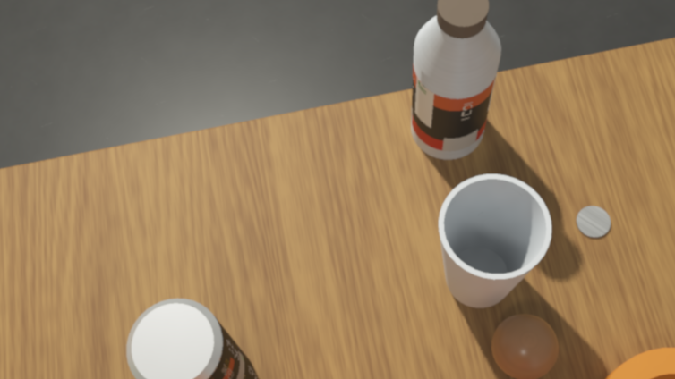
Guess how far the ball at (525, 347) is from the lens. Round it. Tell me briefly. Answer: Estimated at 54 centimetres.
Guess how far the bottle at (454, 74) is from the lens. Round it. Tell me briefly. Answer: Estimated at 53 centimetres.
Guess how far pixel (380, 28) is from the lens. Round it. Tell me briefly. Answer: Estimated at 158 centimetres.
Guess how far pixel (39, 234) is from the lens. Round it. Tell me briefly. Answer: Estimated at 64 centimetres.
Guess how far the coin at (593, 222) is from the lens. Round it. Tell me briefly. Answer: Estimated at 61 centimetres.
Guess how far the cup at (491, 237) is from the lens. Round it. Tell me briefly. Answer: Estimated at 59 centimetres.
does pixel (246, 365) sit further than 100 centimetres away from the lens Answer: No
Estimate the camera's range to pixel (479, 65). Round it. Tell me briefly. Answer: Roughly 53 centimetres from the viewpoint.
